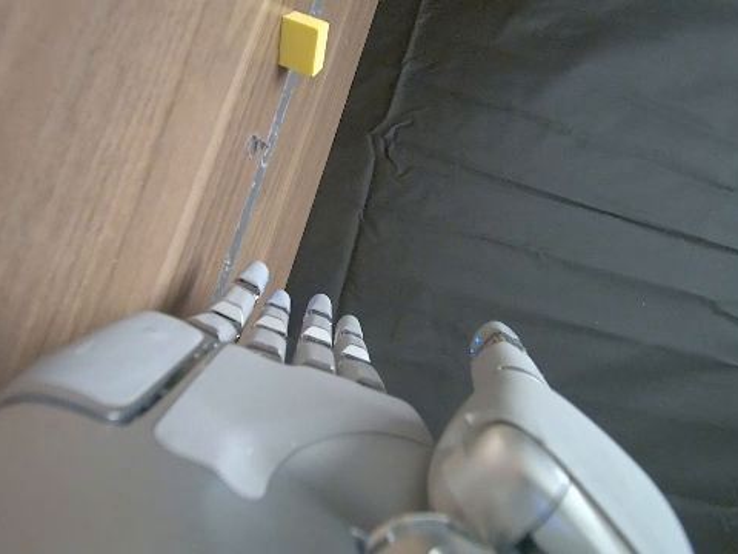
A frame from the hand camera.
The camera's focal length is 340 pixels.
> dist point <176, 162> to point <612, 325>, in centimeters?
Close to 62.1cm.
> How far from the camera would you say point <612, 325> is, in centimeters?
55.1cm, roughly.
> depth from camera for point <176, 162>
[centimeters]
Looks like 14.5cm.
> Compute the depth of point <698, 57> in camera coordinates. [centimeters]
I'd say 59.8cm.
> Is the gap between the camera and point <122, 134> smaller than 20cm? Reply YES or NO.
YES
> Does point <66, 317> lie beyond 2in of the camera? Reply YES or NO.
YES
